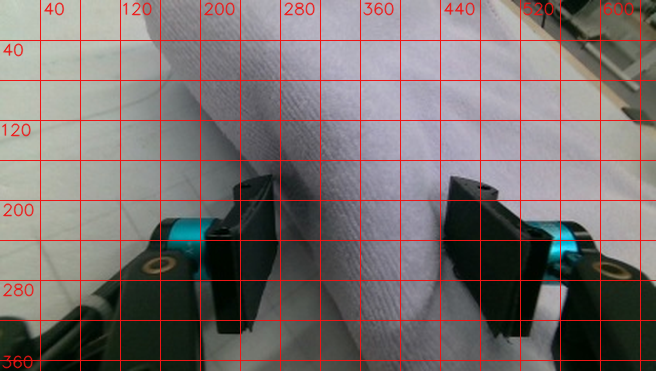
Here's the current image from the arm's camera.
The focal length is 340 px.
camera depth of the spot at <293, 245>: 11 centimeters
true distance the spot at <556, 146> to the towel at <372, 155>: 15 centimeters
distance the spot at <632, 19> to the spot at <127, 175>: 441 centimeters
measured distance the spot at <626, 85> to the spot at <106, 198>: 320 centimeters
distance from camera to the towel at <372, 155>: 8 centimeters
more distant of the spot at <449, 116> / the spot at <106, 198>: the spot at <449, 116>
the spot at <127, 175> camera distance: 10 centimeters
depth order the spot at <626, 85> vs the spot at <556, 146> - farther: the spot at <626, 85>
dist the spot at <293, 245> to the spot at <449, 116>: 10 centimeters
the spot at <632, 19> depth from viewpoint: 309 centimeters
